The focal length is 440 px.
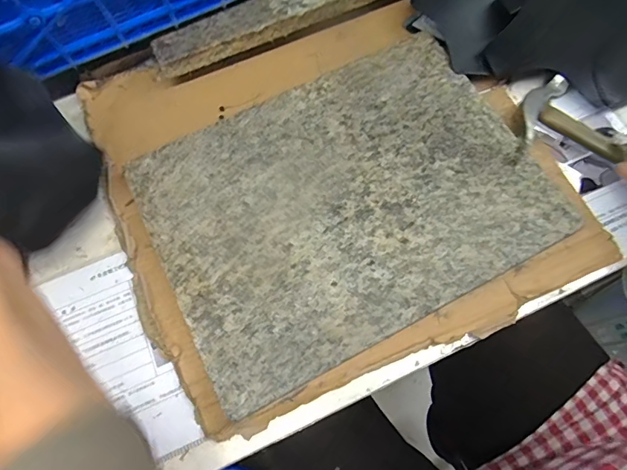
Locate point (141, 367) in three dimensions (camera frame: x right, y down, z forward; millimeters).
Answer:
(-168, 129, 436)

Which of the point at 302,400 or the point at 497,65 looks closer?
the point at 302,400

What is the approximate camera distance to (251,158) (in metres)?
0.484

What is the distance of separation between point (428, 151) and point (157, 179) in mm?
296

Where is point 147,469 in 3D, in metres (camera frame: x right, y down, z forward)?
(-0.119, 0.169, 0.320)

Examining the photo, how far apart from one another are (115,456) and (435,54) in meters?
0.512

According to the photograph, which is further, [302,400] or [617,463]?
[302,400]

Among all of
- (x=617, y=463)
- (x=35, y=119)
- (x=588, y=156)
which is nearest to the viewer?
(x=617, y=463)

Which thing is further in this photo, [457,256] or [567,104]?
[567,104]

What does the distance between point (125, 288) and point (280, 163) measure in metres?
0.209

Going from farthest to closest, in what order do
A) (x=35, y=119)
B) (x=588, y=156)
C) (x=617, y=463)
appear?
(x=588, y=156), (x=35, y=119), (x=617, y=463)

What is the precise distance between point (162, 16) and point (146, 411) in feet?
1.381

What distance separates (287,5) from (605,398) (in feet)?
1.833

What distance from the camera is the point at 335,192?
465 millimetres

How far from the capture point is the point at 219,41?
1.703 feet

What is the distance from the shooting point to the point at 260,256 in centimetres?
44.4

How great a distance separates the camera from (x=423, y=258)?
0.435 m

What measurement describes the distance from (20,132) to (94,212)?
4.70 inches

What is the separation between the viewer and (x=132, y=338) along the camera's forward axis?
446 millimetres

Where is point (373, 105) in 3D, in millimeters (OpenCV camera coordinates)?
(69, -148, 503)

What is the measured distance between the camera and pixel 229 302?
42.9cm

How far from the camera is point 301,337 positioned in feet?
1.354

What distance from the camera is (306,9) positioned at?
1.730ft
